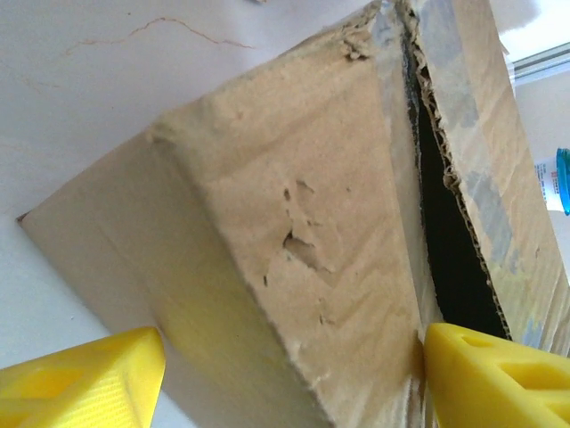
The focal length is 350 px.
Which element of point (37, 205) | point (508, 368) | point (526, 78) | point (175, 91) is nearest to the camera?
point (508, 368)

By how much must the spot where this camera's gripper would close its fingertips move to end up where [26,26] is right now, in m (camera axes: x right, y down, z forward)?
(-0.125, -0.124, 0.072)

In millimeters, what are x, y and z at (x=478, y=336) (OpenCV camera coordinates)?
(45, 29, 81)

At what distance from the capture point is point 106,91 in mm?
187

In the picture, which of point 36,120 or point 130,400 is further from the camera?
point 36,120

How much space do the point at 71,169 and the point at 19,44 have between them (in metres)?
0.061

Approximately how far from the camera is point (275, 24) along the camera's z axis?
275mm

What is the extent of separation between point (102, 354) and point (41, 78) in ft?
0.509

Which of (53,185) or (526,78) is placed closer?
(53,185)

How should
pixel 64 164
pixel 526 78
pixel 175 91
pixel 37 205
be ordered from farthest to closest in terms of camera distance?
pixel 526 78
pixel 175 91
pixel 64 164
pixel 37 205

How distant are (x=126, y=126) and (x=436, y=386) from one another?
0.617 ft

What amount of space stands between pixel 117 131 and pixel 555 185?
56.2 centimetres

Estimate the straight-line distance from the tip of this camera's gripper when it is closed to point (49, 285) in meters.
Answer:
0.132

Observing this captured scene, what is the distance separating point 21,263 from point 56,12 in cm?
12.5

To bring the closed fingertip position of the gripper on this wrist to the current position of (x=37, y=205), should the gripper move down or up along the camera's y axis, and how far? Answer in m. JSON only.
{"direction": "up", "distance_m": 0.038}

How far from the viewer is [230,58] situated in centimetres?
24.3

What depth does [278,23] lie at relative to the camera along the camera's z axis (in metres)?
0.277

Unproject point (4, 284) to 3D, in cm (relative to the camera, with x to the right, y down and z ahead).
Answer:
(-12.4, 3.1, 15.2)

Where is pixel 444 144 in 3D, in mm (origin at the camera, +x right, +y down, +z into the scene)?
(44, -19, 95)

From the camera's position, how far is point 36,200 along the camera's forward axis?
0.534ft

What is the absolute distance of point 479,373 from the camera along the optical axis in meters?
0.067

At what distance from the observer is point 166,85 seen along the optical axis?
21.1 cm

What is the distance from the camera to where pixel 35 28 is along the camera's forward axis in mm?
168

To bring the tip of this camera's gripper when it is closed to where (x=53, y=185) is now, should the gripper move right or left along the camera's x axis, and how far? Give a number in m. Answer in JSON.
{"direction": "left", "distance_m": 0.113}

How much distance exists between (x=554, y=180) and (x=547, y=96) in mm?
339

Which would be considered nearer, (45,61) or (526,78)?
(45,61)

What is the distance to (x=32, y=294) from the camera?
6.24 inches
